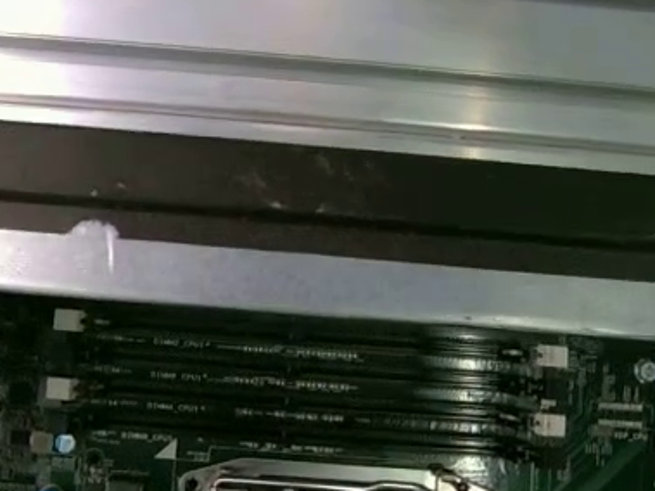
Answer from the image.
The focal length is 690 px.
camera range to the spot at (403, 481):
8.7 inches
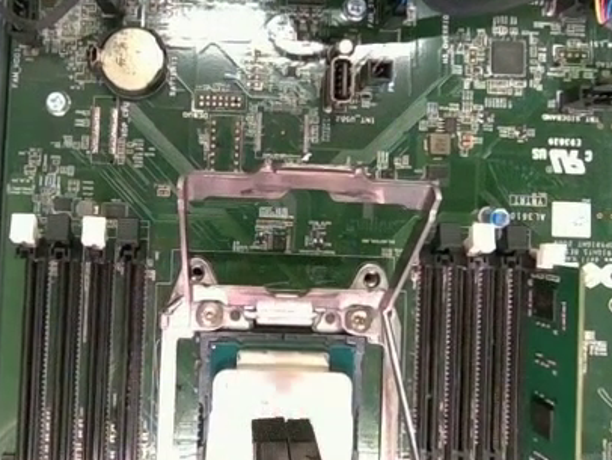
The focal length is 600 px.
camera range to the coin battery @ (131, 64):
7.1 inches
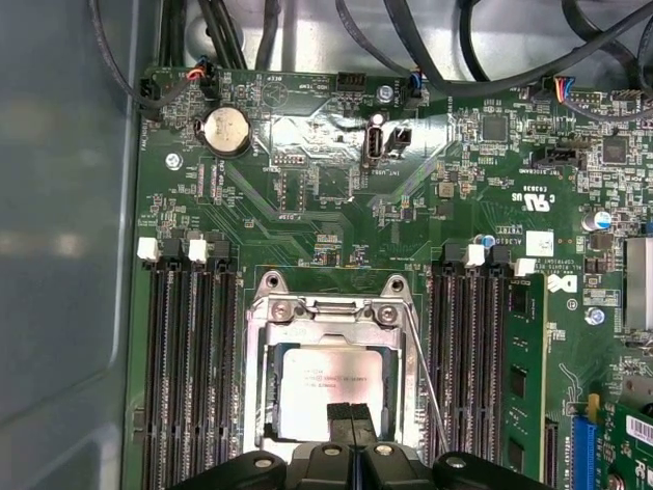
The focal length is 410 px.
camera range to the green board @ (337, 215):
7.4 inches
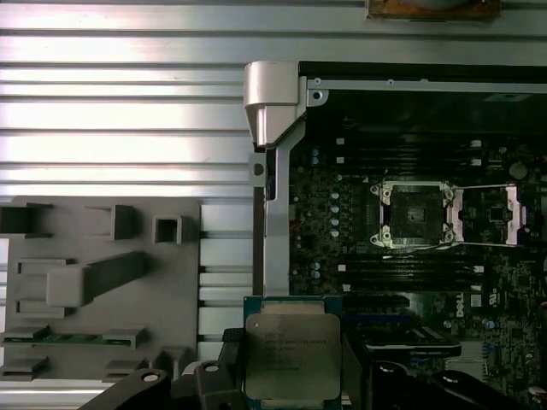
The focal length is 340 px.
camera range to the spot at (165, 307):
15.2 inches
